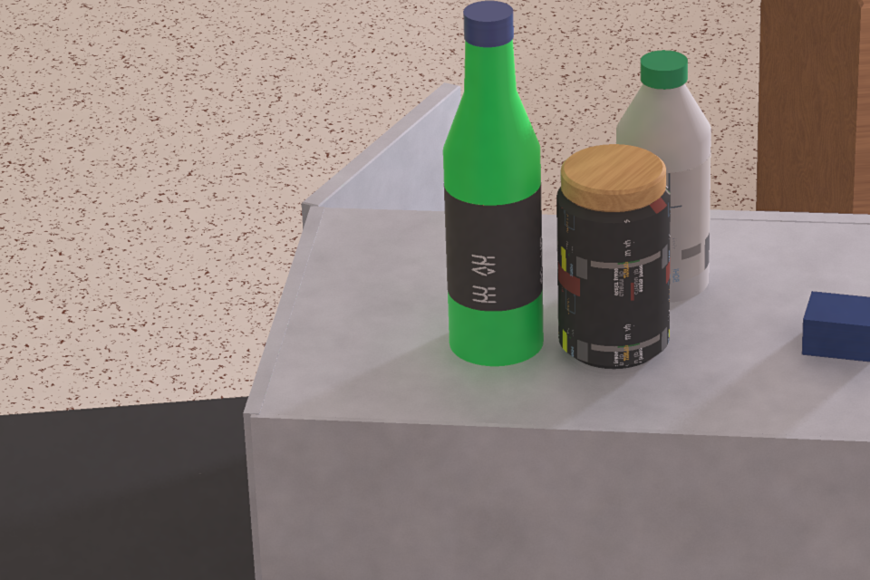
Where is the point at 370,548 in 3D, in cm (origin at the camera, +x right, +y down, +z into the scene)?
(-4.1, 16.2, 196.5)

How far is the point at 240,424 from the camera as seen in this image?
7.990ft

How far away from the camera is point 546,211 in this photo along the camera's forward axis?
14.434 ft

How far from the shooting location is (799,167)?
4.007 m

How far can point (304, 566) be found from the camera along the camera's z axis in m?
1.978

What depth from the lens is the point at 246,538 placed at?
2.300 metres

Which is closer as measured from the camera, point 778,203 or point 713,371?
point 713,371

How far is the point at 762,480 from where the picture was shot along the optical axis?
1.904 meters

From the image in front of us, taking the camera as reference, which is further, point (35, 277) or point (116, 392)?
point (35, 277)

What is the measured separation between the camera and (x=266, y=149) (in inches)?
180.65

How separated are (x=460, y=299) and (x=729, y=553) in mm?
228

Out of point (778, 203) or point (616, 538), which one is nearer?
point (616, 538)

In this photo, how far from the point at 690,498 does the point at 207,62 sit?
301.2 cm

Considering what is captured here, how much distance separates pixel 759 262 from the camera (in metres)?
2.073

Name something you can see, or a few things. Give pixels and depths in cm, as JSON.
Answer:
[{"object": "jar", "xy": [613, 256], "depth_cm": 191.4}]

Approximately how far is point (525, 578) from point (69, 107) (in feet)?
9.414

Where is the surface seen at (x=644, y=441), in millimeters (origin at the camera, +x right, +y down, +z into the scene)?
(127, 92, 1900)

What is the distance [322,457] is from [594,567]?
183mm
